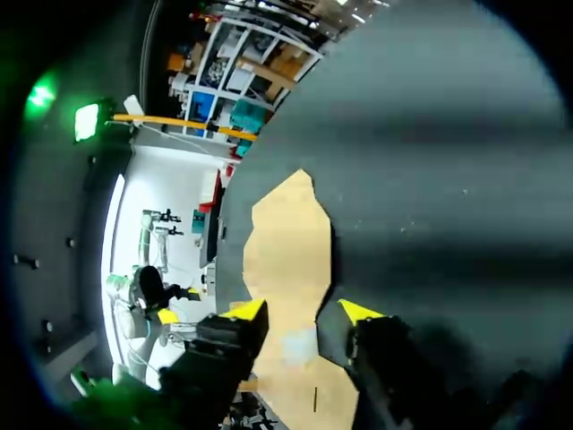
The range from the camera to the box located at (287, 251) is 0.25 metres.
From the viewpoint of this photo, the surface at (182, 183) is 2.90 metres away.
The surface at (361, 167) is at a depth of 0.16 metres.
